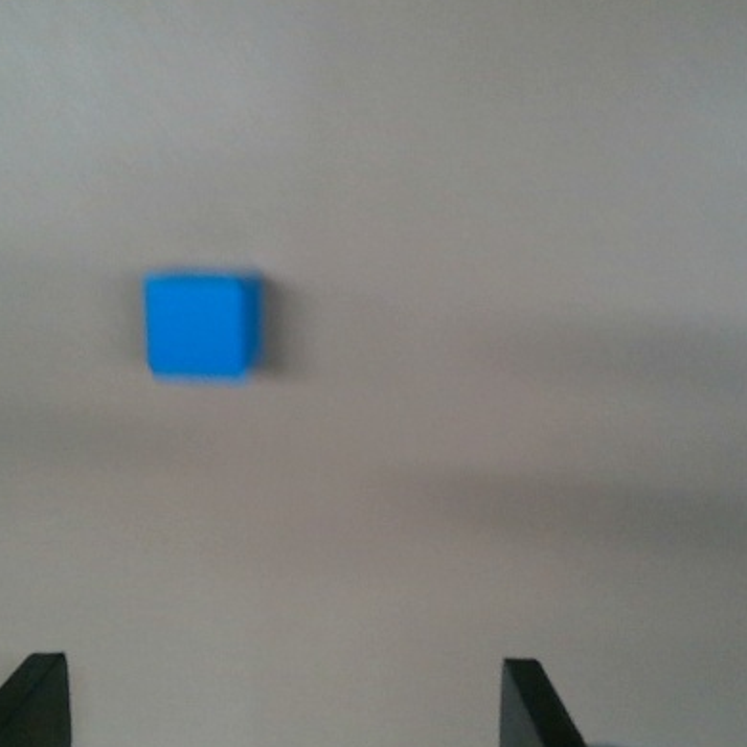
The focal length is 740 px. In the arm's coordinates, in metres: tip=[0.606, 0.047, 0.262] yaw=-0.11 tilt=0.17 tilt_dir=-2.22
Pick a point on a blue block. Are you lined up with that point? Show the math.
Blue block: at (203, 324)
Where the gripper would land: (359, 394)
Error right in the image ≈ -0.072 m
Error up in the image ≈ 0.045 m
Image right, in the arm's axes = (cos(yaw), sin(yaw)) = (cos(-0.11), sin(-0.11)) = (0.994, -0.110)
Image up, in the arm's axes = (-sin(yaw), cos(yaw)) = (0.110, 0.994)
Move = error right * image right + error up * image up = -0.072 * (0.994, -0.110) + 0.045 * (0.110, 0.994) = (-0.067, 0.053) m
New position = tip + move = (0.606, 0.047) + (-0.067, 0.053) = (0.539, 0.100) m
Distance to move = sqrt((-0.067)^2 + 0.053^2) = 0.085 m
Lined up (within 0.02 m)? 0.085 >= 0.02, so no
